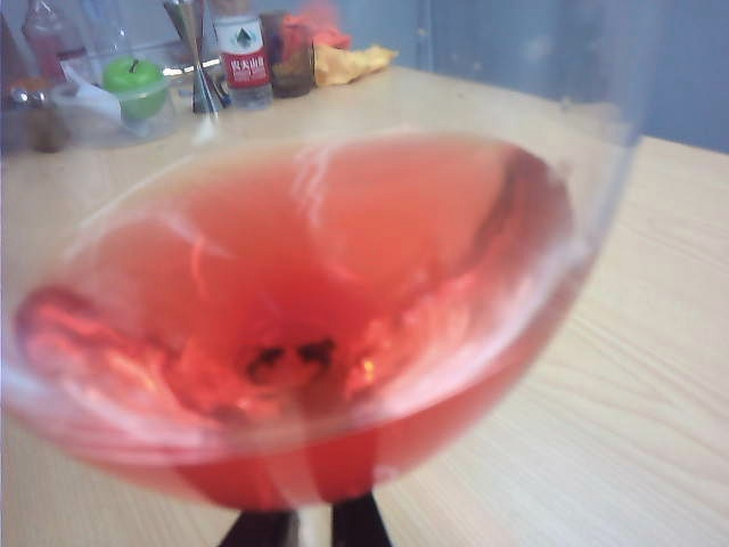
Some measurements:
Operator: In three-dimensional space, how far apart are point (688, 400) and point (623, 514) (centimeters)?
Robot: 8.4 cm
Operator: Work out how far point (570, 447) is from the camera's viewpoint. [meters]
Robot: Depth: 0.259 m.
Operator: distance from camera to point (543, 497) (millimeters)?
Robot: Approximately 237 mm.
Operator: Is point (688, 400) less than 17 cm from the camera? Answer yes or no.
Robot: No.
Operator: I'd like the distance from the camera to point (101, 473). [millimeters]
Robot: Close to 272 mm.
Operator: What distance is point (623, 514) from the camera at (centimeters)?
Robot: About 22.6 cm from the camera.
